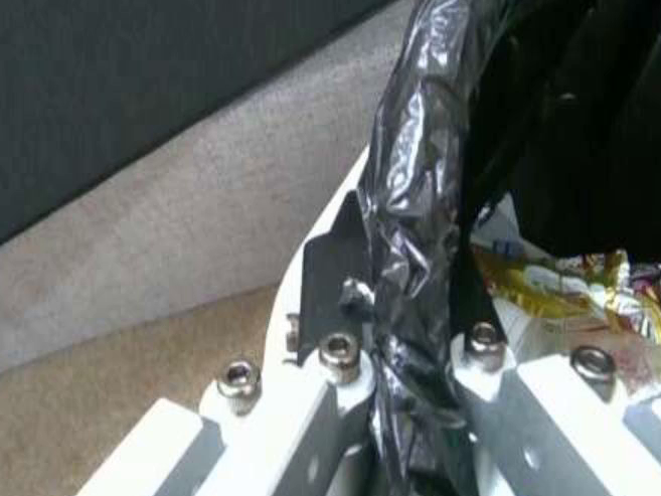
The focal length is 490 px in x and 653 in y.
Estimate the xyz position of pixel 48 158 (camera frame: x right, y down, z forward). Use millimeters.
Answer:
(-152, -36, 255)

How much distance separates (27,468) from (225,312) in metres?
0.253

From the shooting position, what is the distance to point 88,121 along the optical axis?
9.90 inches

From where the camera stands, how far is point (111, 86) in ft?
0.805

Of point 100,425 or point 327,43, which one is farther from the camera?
point 100,425

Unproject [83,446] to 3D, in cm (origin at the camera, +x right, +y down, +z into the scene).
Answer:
(-24.3, 14.6, 47.1)

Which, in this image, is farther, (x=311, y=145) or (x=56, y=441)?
(x=56, y=441)

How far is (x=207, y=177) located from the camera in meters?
0.302

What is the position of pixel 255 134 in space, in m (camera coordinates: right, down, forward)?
(-0.045, -0.051, 0.288)

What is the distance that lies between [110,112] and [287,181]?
10.9 cm

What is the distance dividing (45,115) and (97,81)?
0.096 ft

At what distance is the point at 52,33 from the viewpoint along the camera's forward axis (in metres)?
0.220

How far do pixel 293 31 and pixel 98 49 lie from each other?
10.0 centimetres

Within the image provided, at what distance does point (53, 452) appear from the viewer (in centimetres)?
47.9

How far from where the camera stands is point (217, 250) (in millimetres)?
345

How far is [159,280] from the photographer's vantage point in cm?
35.7

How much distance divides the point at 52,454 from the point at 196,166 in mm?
330

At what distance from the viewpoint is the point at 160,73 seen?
0.825ft

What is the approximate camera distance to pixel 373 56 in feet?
0.904

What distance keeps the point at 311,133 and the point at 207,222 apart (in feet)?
0.286

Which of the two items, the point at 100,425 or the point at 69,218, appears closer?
the point at 69,218
